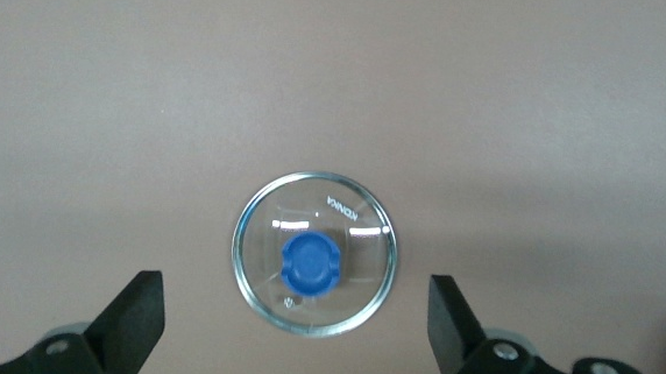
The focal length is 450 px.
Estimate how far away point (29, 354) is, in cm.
10.2
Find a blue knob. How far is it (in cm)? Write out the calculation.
Location: (310, 273)
Opposite edges: (310, 231), (310, 296)
Size in the image = 296 - 231 = 65 px
Real size ≈ 6.0 cm
Distance = focal length × real size / size in the image = 450 × 6.0 / 65 = 41.5 cm
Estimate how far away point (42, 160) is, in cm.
49.4
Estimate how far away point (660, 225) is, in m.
0.46
